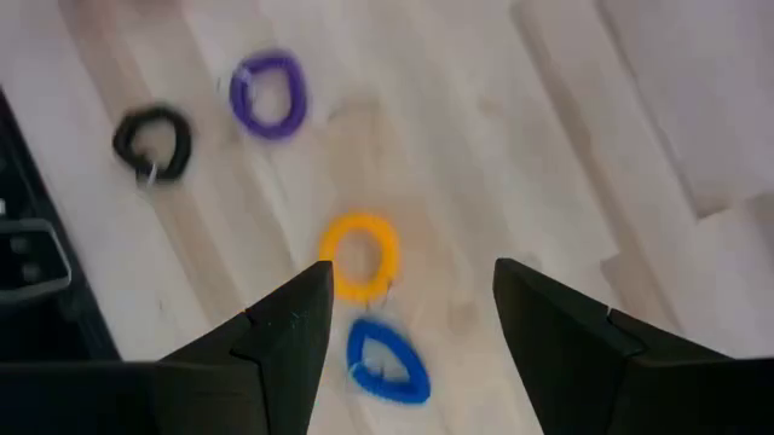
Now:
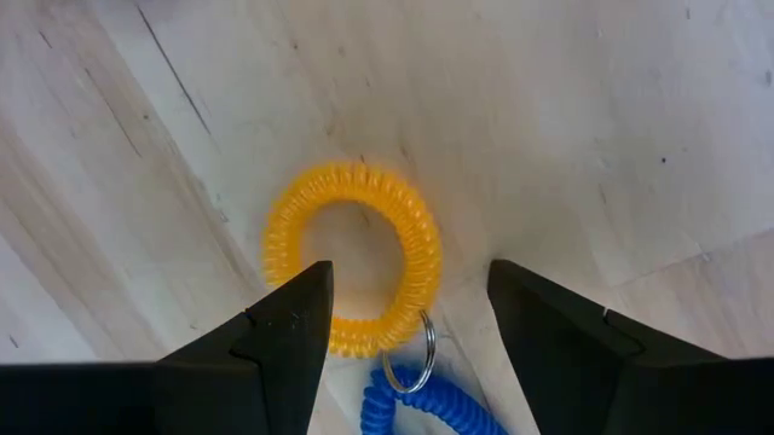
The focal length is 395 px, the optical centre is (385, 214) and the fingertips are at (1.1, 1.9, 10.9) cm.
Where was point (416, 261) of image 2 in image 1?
[389, 261]
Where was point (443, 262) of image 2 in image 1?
[403, 263]
